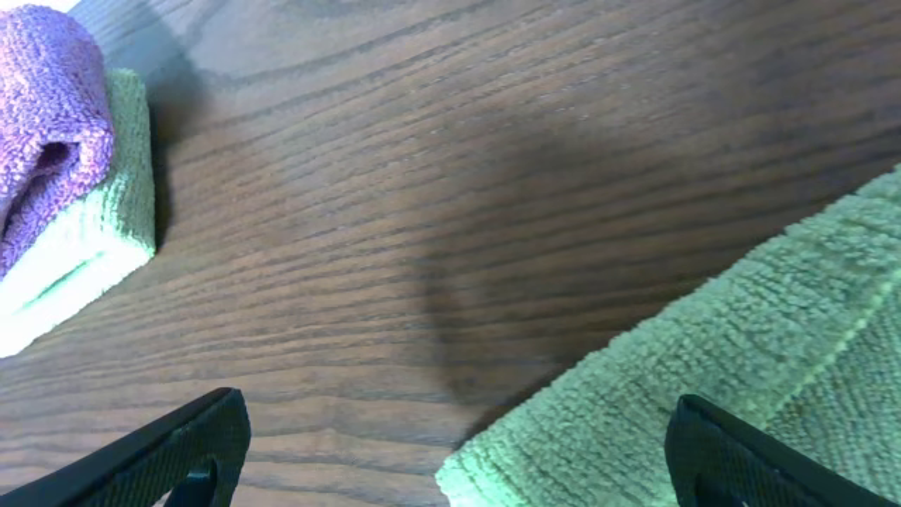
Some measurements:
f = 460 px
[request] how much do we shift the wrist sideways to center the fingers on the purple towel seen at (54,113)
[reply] That's 14.8 centimeters to the left.
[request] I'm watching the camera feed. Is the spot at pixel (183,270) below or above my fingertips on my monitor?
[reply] The spot at pixel (183,270) appears above the fingertips in the image.
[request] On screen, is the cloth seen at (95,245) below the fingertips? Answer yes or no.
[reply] No.
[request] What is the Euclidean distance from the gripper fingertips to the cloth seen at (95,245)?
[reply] My estimate: 18.9 centimeters.
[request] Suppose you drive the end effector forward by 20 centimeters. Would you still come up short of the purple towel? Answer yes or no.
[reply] no
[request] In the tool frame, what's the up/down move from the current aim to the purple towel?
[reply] Should be 4.5 centimeters up.
